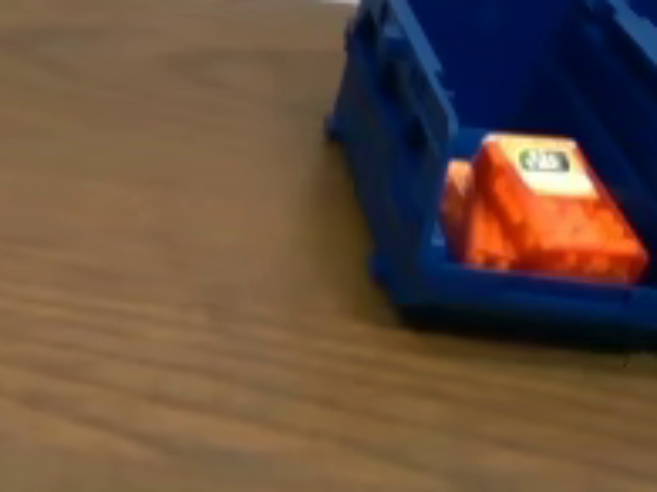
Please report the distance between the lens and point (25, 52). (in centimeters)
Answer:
around 50 cm
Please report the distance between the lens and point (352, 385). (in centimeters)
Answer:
around 37 cm
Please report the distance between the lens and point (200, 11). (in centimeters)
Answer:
around 58 cm
